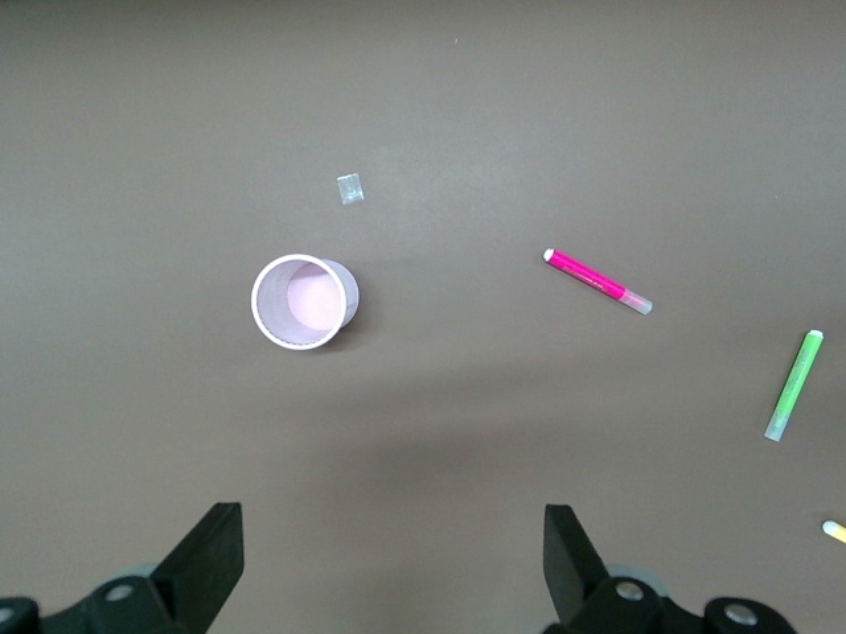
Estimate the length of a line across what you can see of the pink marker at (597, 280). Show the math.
Physical size ≈ 13.3 cm
Opposite edges: (545, 253), (650, 309)
Size in pixels = sqrt((650 - 545)^2 + (309 - 253)^2) = 119 px
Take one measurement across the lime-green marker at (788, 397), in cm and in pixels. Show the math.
Physical size ≈ 13.3 cm
Opposite edges: (770, 439), (817, 330)
Size in pixels = sqrt((817 - 770)^2 + (439 - 330)^2) = 119 px
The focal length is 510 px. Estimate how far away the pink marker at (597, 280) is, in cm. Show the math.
Distance = focal length * physical size / size in pixels = 510 * 13.3 / 119 = 57.0 cm
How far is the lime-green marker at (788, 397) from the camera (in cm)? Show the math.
Distance = focal length * physical size / size in pixels = 510 * 13.3 / 119 = 57.0 cm
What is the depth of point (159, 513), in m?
0.61
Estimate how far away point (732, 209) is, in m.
0.56
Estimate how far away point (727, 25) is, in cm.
53.3
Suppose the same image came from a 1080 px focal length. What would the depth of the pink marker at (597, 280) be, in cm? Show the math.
Distance = focal length * physical size / size in pixels = 1080 * 13.3 / 119 = 120.7 cm
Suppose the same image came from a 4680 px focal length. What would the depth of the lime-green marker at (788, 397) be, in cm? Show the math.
Distance = focal length * physical size / size in pixels = 4680 * 13.3 / 119 = 523.1 cm
